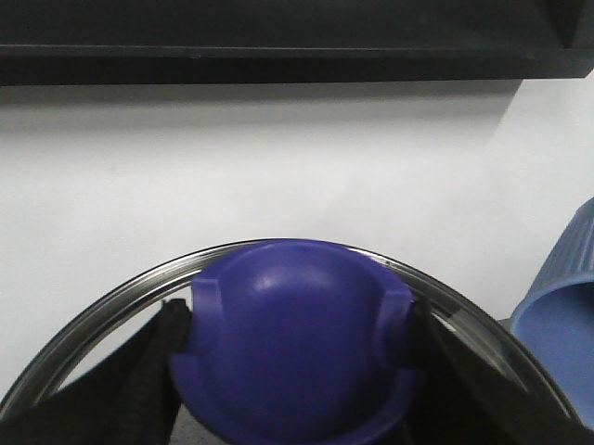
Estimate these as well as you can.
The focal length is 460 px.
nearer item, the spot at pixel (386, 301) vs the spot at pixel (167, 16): The spot at pixel (386, 301)
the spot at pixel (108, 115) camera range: 13 inches
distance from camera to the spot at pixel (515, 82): 17 inches
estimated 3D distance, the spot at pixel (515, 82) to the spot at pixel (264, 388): 17 inches
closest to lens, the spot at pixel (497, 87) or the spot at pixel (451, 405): The spot at pixel (451, 405)
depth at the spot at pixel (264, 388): 4 inches
